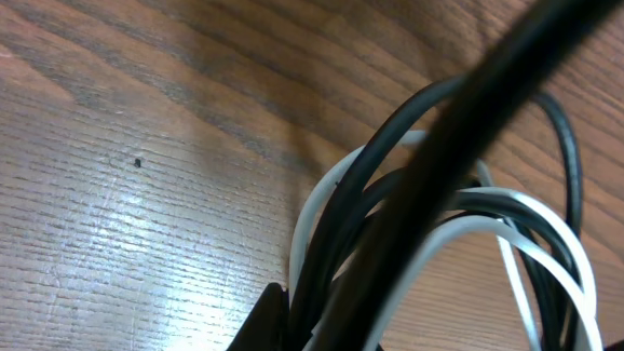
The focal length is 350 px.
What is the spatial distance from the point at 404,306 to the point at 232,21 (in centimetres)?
17.3

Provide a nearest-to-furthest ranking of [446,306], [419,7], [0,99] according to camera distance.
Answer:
[0,99] → [419,7] → [446,306]

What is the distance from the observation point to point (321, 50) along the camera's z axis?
0.500 ft

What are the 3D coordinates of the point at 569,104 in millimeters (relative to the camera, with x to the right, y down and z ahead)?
(143, -40, 196)

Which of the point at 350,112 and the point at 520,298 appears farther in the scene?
the point at 520,298

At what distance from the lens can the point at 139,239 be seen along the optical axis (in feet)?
0.498

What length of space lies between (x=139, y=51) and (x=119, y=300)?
109 mm

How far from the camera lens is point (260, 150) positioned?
15.6cm

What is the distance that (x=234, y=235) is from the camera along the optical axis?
163mm

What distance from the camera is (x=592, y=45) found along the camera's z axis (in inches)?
7.48

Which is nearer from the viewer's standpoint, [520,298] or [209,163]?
[209,163]

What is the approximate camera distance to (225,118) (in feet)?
0.488

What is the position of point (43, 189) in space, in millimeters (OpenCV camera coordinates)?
(-107, 6, 137)

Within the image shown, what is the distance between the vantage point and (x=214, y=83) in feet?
0.473

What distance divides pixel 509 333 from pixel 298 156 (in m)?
0.192

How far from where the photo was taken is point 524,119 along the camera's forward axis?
190mm

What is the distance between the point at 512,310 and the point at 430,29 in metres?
0.184

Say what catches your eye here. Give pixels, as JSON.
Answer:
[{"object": "white cord", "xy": [466, 228]}]
